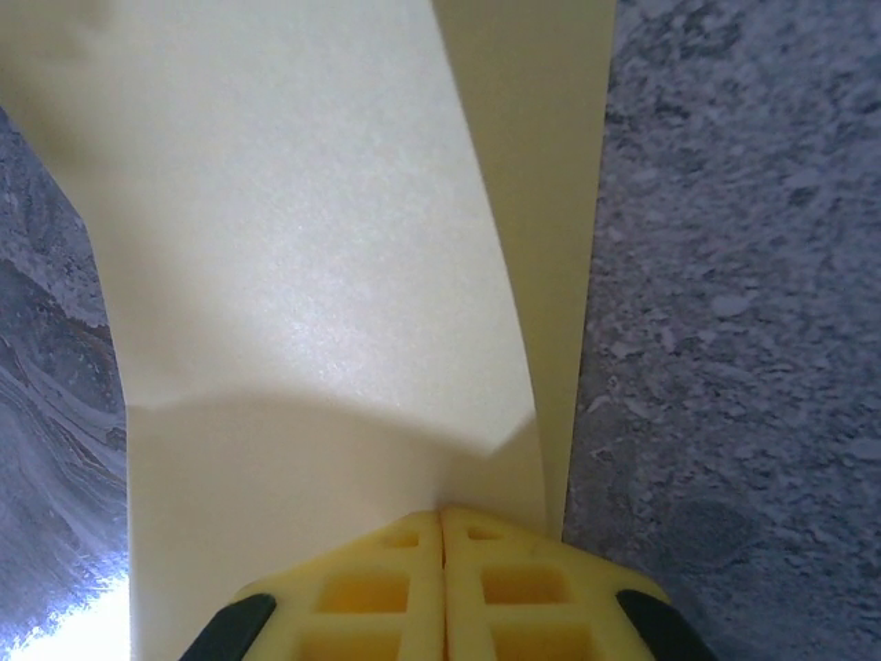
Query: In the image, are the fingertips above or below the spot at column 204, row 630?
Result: above
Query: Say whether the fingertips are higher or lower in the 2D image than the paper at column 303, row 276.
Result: lower
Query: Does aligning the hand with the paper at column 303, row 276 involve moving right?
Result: no
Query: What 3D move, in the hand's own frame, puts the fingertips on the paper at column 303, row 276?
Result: left: 0.9 inches, up: 1.7 inches, forward: 0.5 inches
